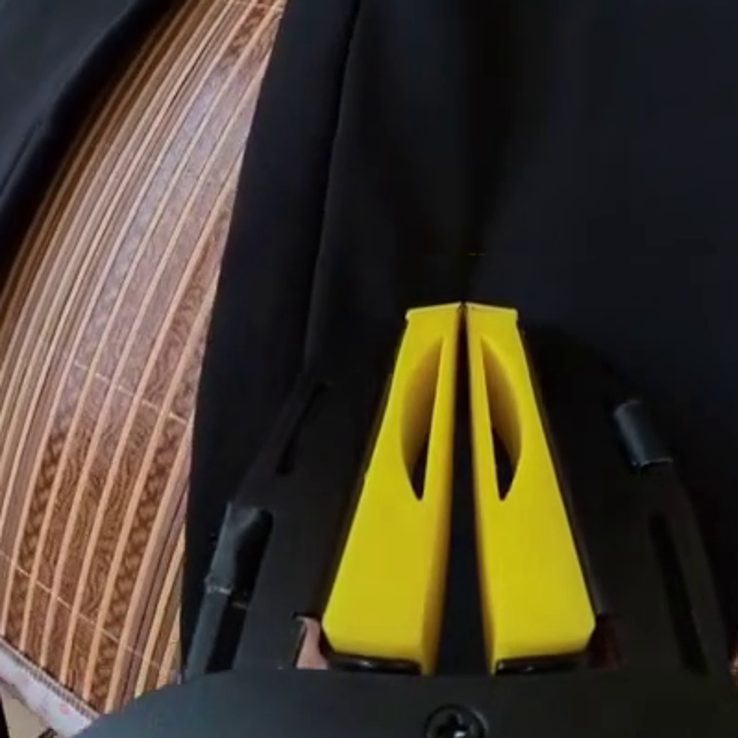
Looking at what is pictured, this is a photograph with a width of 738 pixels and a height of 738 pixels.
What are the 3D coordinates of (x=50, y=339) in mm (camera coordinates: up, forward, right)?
(9, 184, -124)

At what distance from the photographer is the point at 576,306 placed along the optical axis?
138 millimetres

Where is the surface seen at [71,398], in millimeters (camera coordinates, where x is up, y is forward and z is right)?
(-12, 180, -111)

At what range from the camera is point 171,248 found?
0.17 metres

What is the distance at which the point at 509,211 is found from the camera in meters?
0.14

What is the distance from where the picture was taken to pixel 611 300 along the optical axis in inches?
5.35

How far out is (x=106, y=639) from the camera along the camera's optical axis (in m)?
0.17

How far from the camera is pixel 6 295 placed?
0.629 ft

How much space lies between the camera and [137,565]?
16.9cm

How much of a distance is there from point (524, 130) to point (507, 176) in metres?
0.02

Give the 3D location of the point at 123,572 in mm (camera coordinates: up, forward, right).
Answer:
(-72, 170, -89)

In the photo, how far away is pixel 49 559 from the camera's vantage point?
0.18m

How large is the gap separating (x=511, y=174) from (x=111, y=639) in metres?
0.21

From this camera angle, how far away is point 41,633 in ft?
0.58
